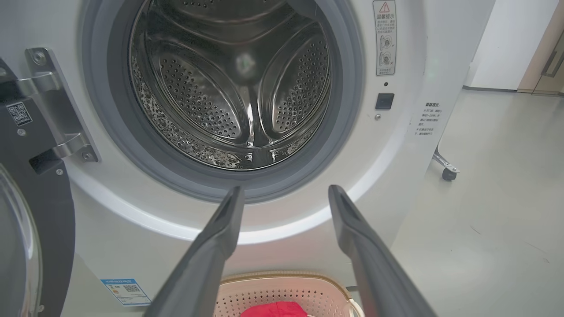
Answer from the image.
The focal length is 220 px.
<question>Which is nearer to us in this shot, the surface at (143,179) or the surface at (50,205)?</question>
<answer>the surface at (50,205)</answer>
<question>i need the depth for the surface at (259,255)</question>
<answer>0.424 m</answer>
<question>Give me the depth of the surface at (393,229).</question>
<answer>0.411 m</answer>
<question>Give the depth of the surface at (439,77) relative to the camera.</question>
<answer>0.262 m</answer>
<question>Please verify whether the lens is less than 0.19 m from the surface at (377,202). Return a boolean.</question>
<answer>false</answer>
<question>Depth of the surface at (382,17) from the viewer?</question>
<answer>0.235 m</answer>
<question>Report the point-to-point distance between the surface at (143,179) and the surface at (259,255).</question>
<answer>0.247 m</answer>
